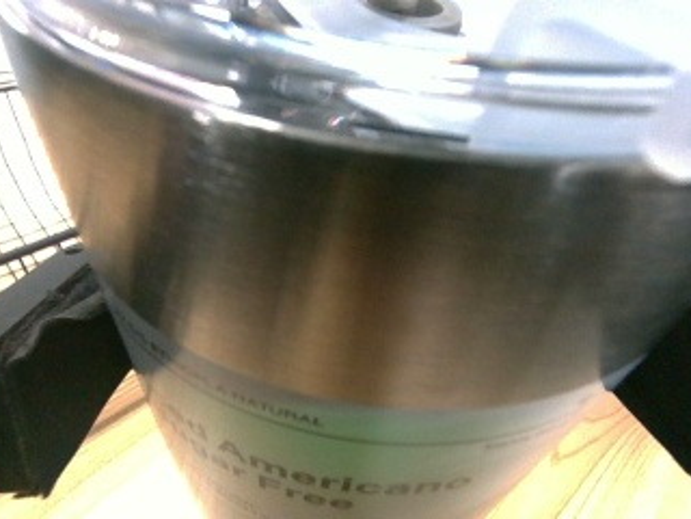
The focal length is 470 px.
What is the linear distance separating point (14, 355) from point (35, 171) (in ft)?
1.081

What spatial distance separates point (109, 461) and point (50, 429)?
14.8cm

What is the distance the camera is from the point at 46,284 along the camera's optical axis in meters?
0.069

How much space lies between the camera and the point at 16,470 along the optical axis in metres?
0.062

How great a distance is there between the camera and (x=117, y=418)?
202mm

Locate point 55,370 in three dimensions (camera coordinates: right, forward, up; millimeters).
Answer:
(-41, 64, -16)

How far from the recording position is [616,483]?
0.207 metres

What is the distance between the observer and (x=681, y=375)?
0.071 m

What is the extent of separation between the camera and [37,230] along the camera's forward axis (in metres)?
0.284

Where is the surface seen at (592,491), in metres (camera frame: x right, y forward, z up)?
(0.106, 0.203, -0.099)

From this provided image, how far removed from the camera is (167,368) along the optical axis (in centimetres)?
5.9

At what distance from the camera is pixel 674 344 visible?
2.81 inches

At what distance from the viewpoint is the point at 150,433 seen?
199 millimetres

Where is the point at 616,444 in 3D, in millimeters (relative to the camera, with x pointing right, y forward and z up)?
(126, 221, -86)
